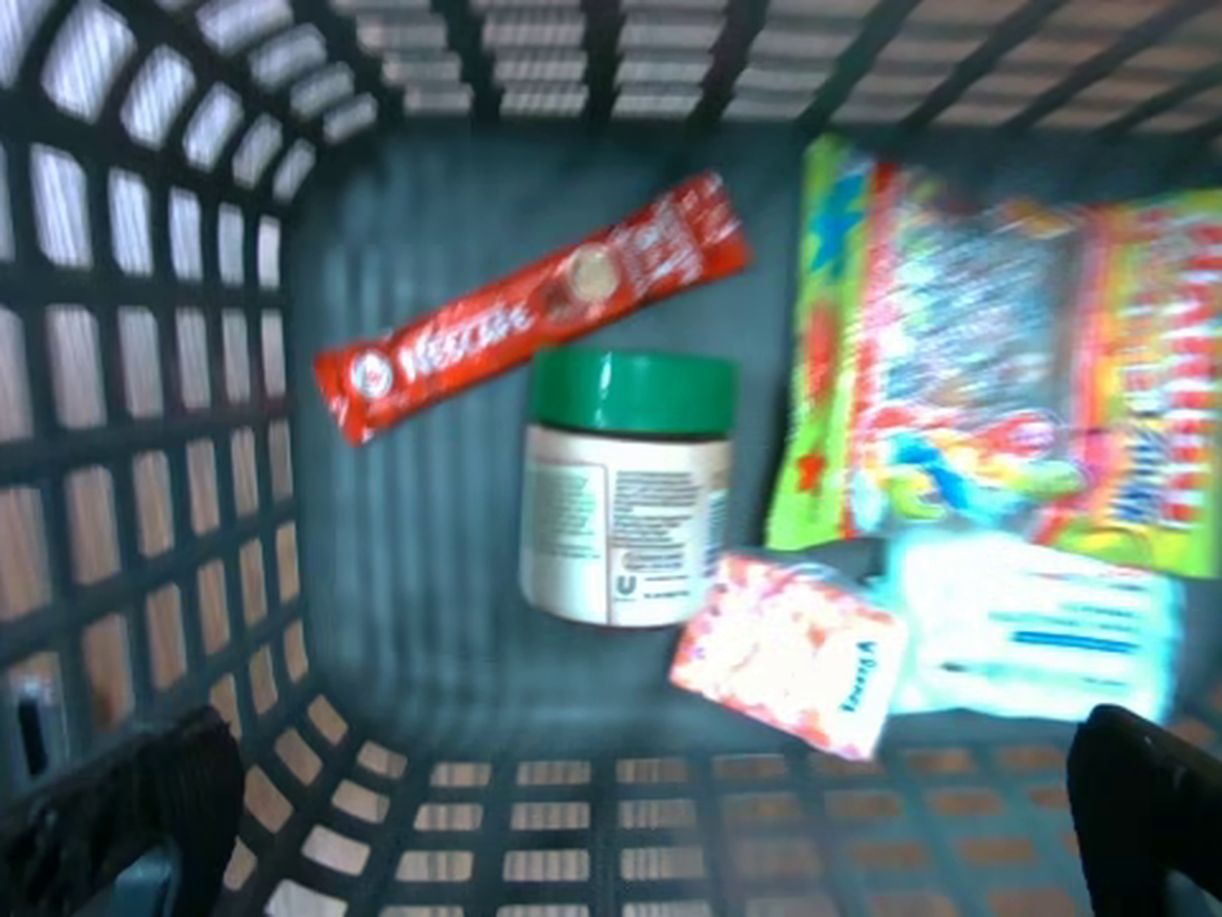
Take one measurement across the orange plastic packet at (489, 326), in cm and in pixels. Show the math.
Physical span ≈ 15.5 cm
Opposite edges: (326, 402), (733, 215)
Span in the image = √((733 - 326)² + (402 - 215)²) = 448 px
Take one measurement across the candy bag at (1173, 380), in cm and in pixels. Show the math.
Physical span ≈ 13.6 cm
Opposite edges: (1140, 564), (1209, 191)
Span in the image = √((1209 - 1140)² + (564 - 191)²) = 379 px
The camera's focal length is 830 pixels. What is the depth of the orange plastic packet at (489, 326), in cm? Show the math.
Distance from the camera = focal length × physical span / span in the image = 830 × 15.5 / 448 = 28.7 cm
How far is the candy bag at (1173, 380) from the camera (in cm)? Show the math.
Distance from the camera = focal length × physical span / span in the image = 830 × 13.6 / 379 = 29.8 cm
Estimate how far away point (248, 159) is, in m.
0.24
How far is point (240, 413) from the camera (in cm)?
24.7
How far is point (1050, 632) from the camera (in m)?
0.30
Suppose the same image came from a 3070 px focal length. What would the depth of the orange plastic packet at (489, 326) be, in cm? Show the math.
Distance from the camera = focal length × physical span / span in the image = 3070 × 15.5 / 448 = 106.2 cm
